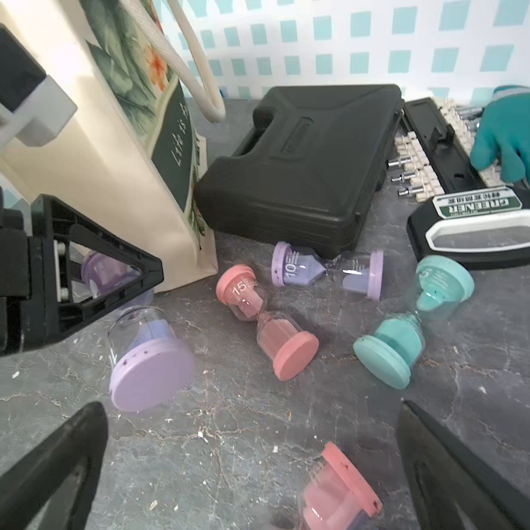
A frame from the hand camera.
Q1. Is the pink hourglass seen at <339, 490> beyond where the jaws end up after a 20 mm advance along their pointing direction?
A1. Yes

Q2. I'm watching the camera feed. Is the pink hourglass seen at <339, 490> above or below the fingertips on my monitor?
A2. The pink hourglass seen at <339, 490> appears below the fingertips in the picture.

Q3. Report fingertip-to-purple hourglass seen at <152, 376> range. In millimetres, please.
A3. I'd put it at 76 mm.

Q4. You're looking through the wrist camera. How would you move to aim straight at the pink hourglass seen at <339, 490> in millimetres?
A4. Move the gripper 52 mm to the right and 110 mm down.

